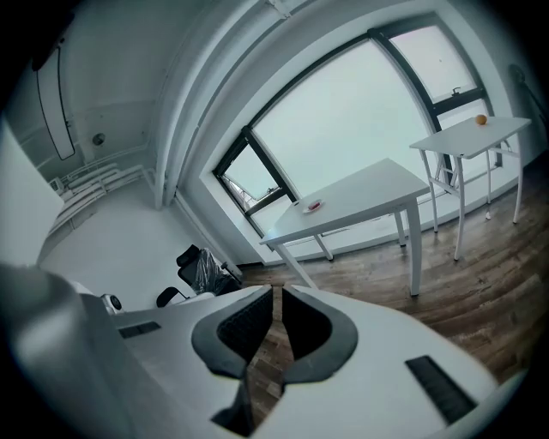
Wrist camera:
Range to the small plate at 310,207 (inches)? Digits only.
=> 31.6
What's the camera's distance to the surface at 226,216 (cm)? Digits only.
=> 194.8
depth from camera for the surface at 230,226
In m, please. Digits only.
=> 2.058
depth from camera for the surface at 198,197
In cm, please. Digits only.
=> 205.9
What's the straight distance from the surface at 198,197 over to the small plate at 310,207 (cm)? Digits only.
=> 202.3
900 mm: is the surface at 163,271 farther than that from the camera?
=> Yes.
